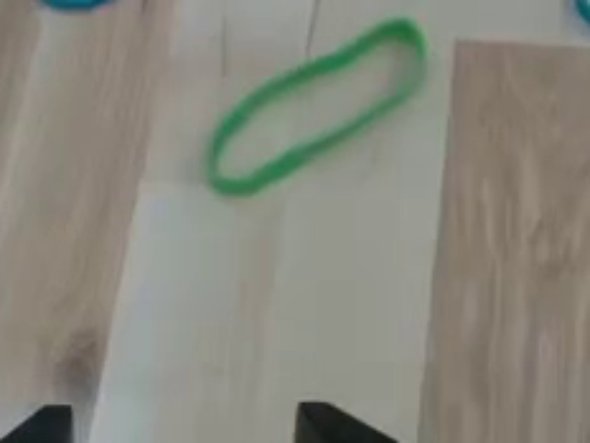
The real-world distance between point (141, 240) and point (418, 166) is approximately 8.3 centimetres.
The estimated depth of point (336, 19) from the camera is 27.3 centimetres.
In this image, the depth of point (542, 42) is roughly 27.1 centimetres.
Point (336, 19) and point (408, 263) are 8.3 centimetres apart.
Along the camera's viewing axis, point (141, 240) is 24.4 centimetres out.
The Euclidean distance from point (542, 42) to point (558, 169) measures 4.1 centimetres.
